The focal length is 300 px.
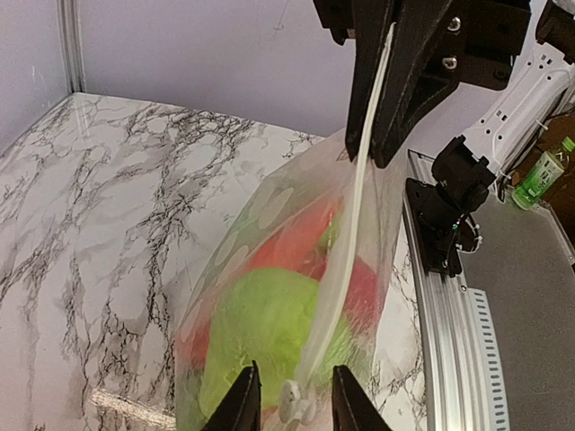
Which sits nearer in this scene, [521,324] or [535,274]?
[521,324]

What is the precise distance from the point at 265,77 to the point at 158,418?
21.70 inches

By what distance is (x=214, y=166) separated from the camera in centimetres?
44.3

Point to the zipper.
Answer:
[346, 260]

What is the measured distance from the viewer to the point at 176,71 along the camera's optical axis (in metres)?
0.522

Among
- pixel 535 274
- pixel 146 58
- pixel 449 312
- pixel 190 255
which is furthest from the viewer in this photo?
pixel 146 58

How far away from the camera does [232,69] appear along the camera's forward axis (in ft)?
1.700

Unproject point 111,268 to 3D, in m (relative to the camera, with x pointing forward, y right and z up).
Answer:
(0.299, -0.205, -0.052)

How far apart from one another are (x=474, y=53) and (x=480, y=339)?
0.376 m

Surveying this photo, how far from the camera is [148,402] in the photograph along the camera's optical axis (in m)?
0.222

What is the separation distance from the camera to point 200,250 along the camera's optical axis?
1.133ft

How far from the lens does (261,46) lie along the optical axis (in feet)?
1.586

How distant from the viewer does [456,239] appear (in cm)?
41.4

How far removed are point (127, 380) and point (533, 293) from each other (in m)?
0.622

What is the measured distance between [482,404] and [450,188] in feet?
0.955

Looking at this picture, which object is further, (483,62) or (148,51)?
(148,51)

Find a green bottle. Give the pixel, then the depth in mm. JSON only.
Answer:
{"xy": [544, 175], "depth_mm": 521}

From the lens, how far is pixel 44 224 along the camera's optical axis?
0.305m

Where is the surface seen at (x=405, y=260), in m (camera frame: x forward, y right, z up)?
(0.405, 0.158, -0.055)
